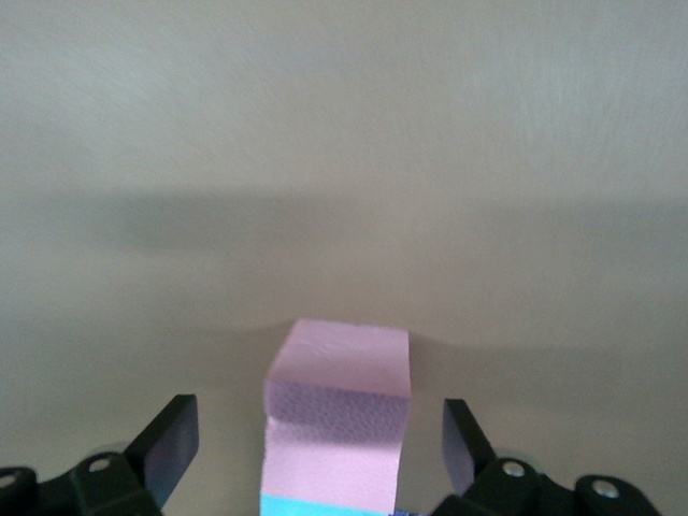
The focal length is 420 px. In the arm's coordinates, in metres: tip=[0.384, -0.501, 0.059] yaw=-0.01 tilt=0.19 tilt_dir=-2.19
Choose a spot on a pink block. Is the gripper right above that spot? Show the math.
Pink block: at (338, 414)
Where the gripper would land: (323, 410)
Error right in the picture ~ 0.005 m
Error up in the picture ~ -0.002 m
Picture right, in the arm's axes = (cos(yaw), sin(yaw)) = (cos(-0.01), sin(-0.01)) = (1.000, -0.010)
Picture up, in the arm's axes = (-sin(yaw), cos(yaw)) = (0.010, 1.000)
Move = error right * picture right + error up * picture up = 0.005 * (1.000, -0.010) + (-0.002) * (0.010, 1.000) = (0.005, -0.002) m
Goal = tip + move = (0.384, -0.501) + (0.005, -0.002) = (0.389, -0.503) m
Length of the move = sqrt(0.005**2 + (-0.002)**2) = 0.005 m
Lined up (within 0.02 m)? 0.005 < 0.02, so yes
